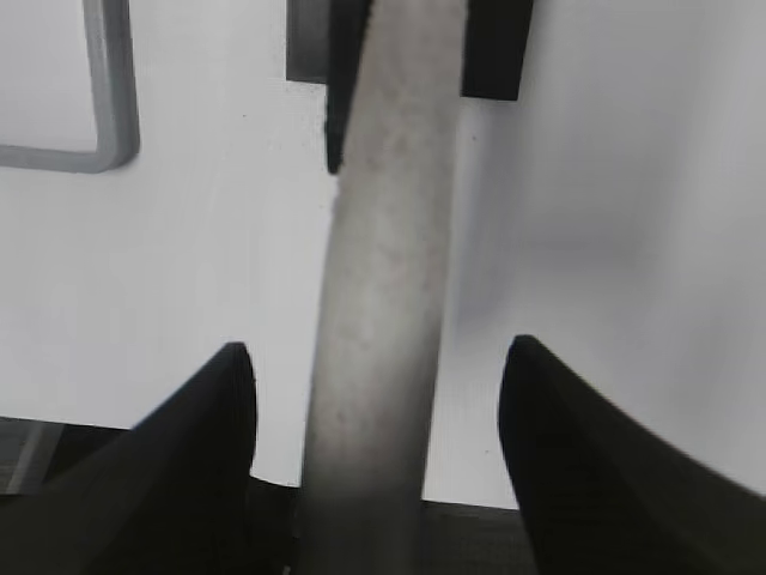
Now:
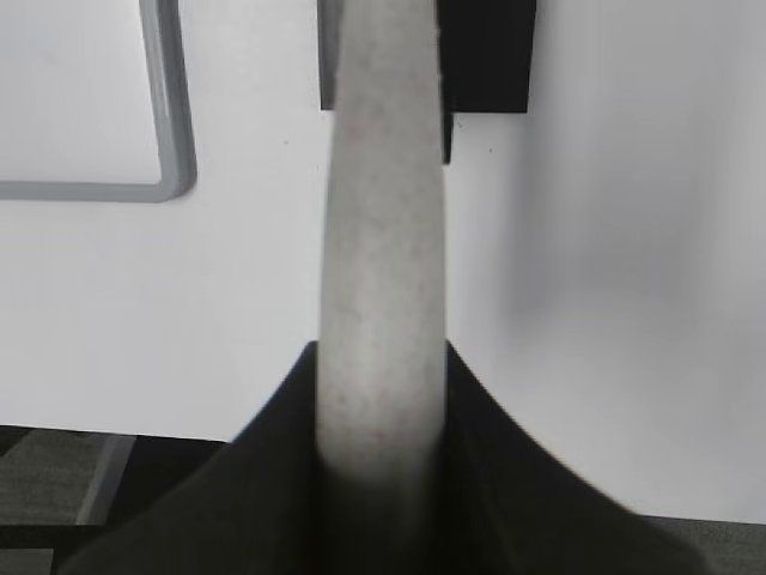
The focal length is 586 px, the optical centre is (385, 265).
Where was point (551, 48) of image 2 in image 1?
[546, 31]
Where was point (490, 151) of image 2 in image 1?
[471, 140]
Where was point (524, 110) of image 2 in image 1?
[515, 99]
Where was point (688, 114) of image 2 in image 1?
[685, 115]
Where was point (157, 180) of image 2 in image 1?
[93, 149]
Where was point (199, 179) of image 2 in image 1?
[142, 148]
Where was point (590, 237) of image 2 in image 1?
[570, 239]
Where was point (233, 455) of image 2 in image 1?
on the gripper
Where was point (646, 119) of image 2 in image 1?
[641, 117]
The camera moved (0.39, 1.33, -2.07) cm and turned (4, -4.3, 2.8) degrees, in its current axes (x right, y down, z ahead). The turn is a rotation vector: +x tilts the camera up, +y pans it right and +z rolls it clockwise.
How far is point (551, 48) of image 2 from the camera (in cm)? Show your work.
In image 1: (546, 31)
Lens distortion: small
Corrected for the turn = (546, 31) rotated by (-4, 4.3, -2.8) degrees = (579, 64)
Shift in x = 579 - 551 = 28 px
Pixels from centre = 579 - 385 = 194 px
Depth = (focal length * move right - pixels from centre * move ahead) / shift = (586 * 0.39 - 194 * (-2.07)) / 28 = (228.54 - (-401.58)) / 28 = 630.12 / 28 = 22.5 cm
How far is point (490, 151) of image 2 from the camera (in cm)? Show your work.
In image 1: (471, 140)
Lens distortion: small
Corrected for the turn = (471, 140) rotated by (-4, 4.3, -2.8) degrees = (510, 176)
Shift in y = 176 - 151 = 25 px
Pixels from centre = 176 - 265 = -89 px
Depth = (focal length * move down - pixels from centre * move ahead) / shift = (586 * 1.33 - (-89) * (-2.07)) / 25 = (779.38 - 184.23) / 25 = 595.15 / 25 = 23.8 cm
